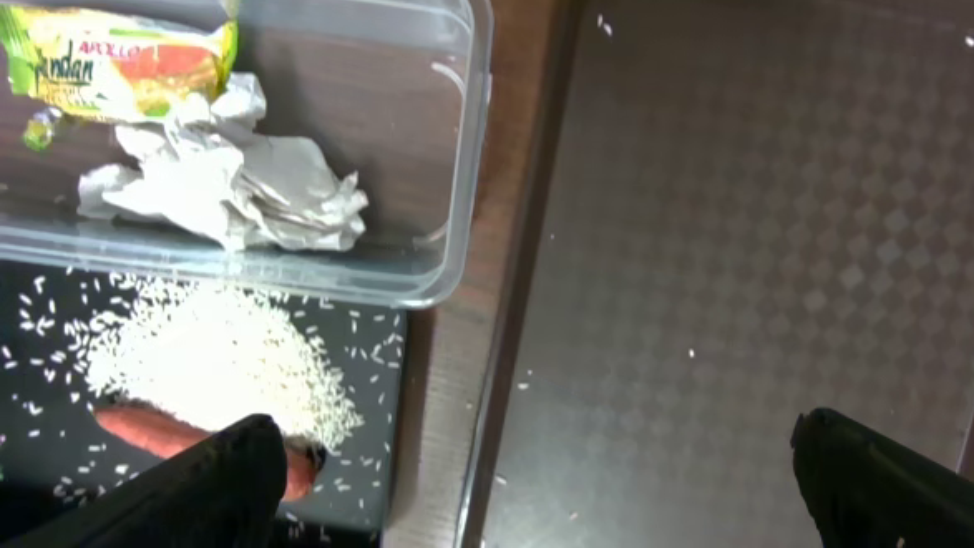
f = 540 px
left or right of the jaws: the snack wrapper at 112,67
=> left
Vertical offset of the snack wrapper at 112,67 w.r.t. gripper axis, gripper frame.
=> up: 35 mm
The gripper tips — how far from the sausage?
=> 313 mm
how far ahead of the gripper tips is the snack wrapper at 112,67 along its axis
=> 221 mm
